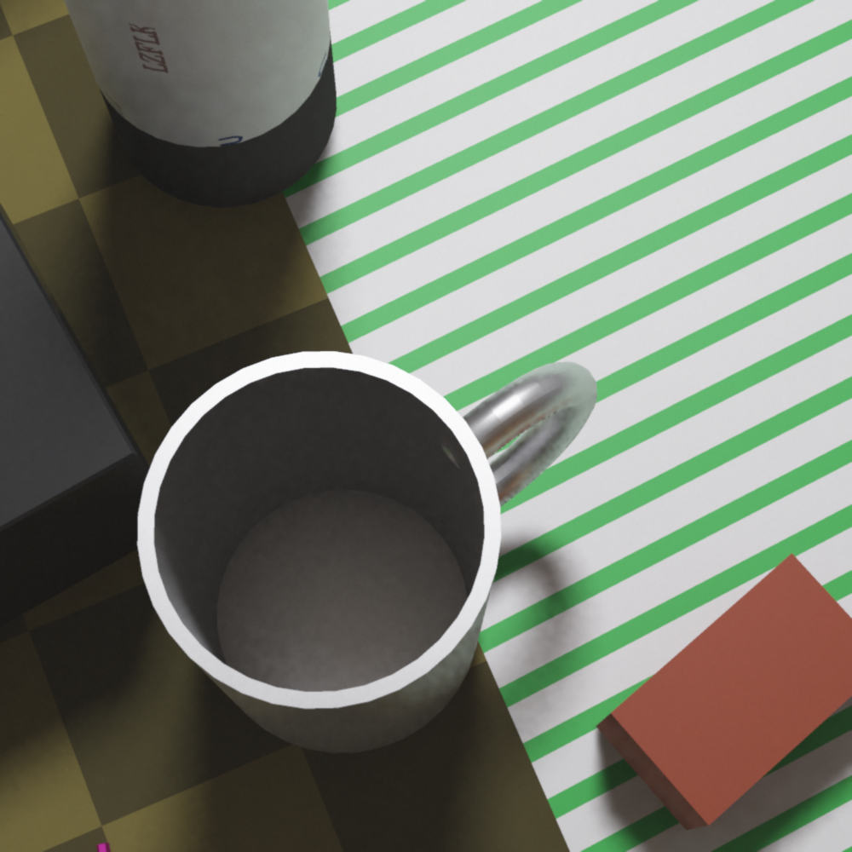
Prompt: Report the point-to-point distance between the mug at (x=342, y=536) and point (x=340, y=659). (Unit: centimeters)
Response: about 3.1 centimeters

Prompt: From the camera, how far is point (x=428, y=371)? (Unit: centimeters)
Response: about 45.9 centimeters

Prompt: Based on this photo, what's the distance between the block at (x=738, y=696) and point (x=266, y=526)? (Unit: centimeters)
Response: about 12.4 centimeters

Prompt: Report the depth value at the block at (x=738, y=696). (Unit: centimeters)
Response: about 40.5 centimeters

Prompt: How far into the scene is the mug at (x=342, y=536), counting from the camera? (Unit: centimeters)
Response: about 44.4 centimeters

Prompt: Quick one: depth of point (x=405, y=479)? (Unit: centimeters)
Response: about 41.6 centimeters

